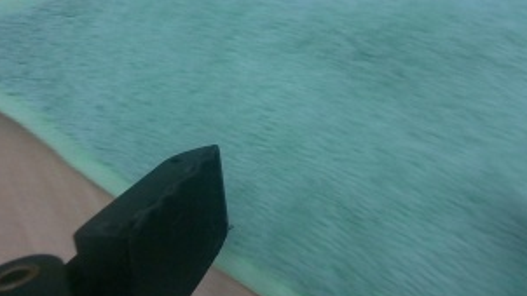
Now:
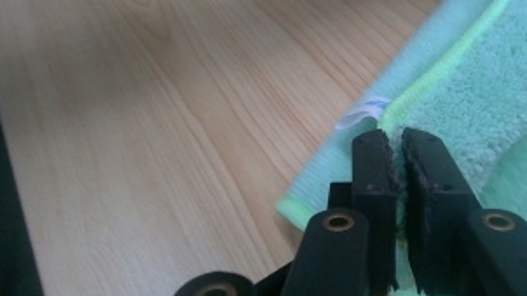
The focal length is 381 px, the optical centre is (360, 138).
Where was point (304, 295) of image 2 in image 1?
on the gripper
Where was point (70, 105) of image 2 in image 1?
out of view
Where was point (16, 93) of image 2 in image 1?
out of view
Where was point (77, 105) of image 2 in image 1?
out of view
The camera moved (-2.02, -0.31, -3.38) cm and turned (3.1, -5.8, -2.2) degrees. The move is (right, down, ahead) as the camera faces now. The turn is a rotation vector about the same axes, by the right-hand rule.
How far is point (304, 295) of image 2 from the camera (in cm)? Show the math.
Same point in image 1: it moves with the camera, so can't triangulate
Depth ≈ 5.4 cm
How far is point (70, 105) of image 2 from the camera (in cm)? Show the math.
Same point in image 1: out of view, so can't triangulate
Depth ≈ 20.9 cm
